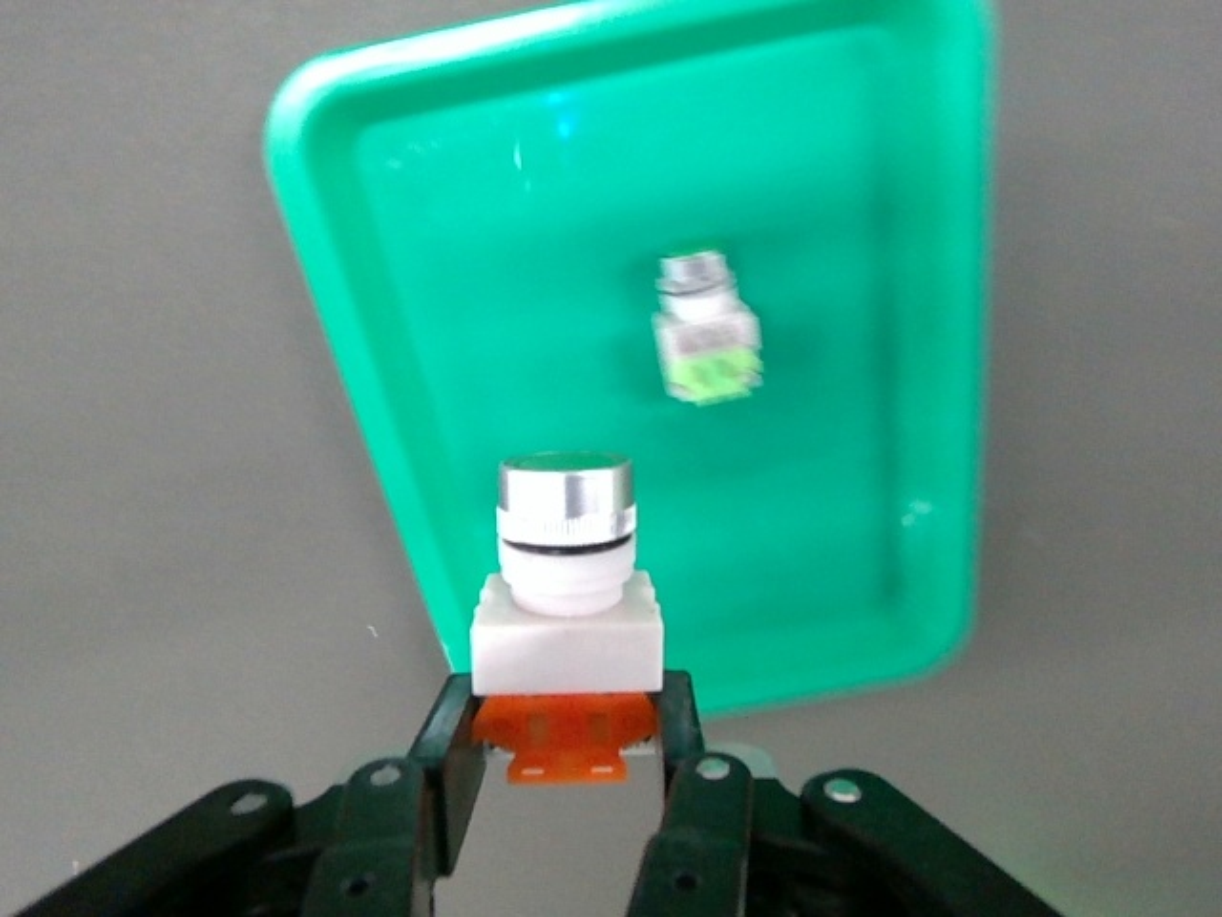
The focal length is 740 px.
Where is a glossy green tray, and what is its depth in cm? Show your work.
Position in the image: (485, 182)
Edges: (337, 355), (982, 355)
Size in pixels = 982 - 337 = 645 px
Real size ≈ 26.8 cm
Depth = focal length * real size / size in pixels = 740 * 26.8 / 645 = 30.7 cm
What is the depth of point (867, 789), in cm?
10.8
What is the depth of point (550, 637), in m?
0.14
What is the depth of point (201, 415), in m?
0.34
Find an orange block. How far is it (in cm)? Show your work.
Position in the image: (562, 736)
Edges: (565, 696), (565, 782)
Size in pixels = 782 - 696 = 86 px
Real size ≈ 1.7 cm
Depth = focal length * real size / size in pixels = 740 * 1.7 / 86 = 14.6 cm
